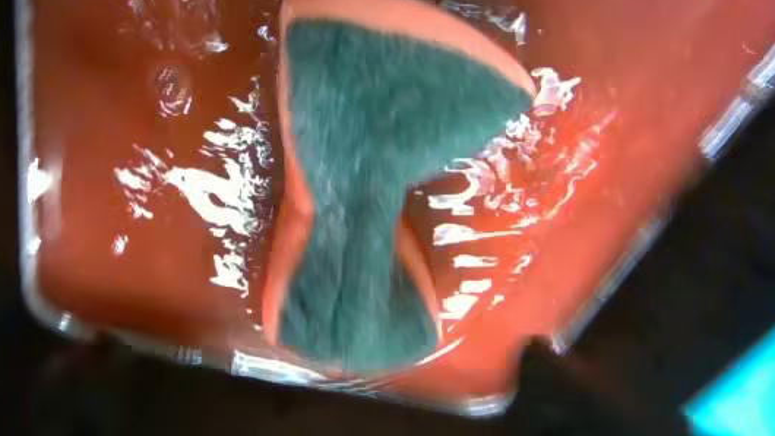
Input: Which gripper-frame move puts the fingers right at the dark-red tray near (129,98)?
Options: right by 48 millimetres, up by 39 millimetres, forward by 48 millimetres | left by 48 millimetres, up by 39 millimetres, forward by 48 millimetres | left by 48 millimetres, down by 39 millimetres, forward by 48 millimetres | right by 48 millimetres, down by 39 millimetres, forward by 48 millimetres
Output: left by 48 millimetres, up by 39 millimetres, forward by 48 millimetres
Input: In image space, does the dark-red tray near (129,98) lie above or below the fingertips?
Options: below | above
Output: above
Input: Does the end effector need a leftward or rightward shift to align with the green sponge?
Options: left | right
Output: right
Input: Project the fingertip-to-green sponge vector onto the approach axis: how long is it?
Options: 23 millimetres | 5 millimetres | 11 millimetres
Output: 23 millimetres
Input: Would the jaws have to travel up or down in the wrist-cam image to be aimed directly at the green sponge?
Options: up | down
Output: up
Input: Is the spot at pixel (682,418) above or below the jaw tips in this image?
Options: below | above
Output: below
